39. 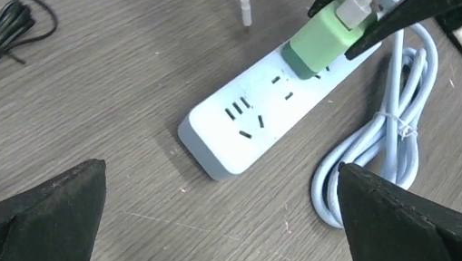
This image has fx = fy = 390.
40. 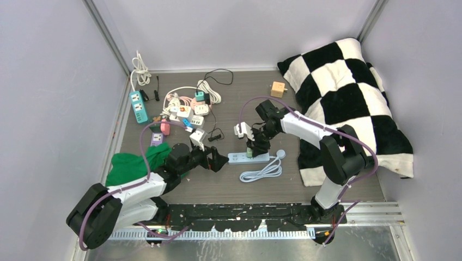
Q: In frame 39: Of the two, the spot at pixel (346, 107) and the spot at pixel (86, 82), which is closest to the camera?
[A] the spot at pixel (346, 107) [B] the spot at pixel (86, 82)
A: B
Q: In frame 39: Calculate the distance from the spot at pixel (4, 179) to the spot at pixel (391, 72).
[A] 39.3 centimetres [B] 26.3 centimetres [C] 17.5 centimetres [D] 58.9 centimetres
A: B
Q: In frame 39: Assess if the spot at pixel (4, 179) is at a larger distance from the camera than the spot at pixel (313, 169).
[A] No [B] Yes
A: A
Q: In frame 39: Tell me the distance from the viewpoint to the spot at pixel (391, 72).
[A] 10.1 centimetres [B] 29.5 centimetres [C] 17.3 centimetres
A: B
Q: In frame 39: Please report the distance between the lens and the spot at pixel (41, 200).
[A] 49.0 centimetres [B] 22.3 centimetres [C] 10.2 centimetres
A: C
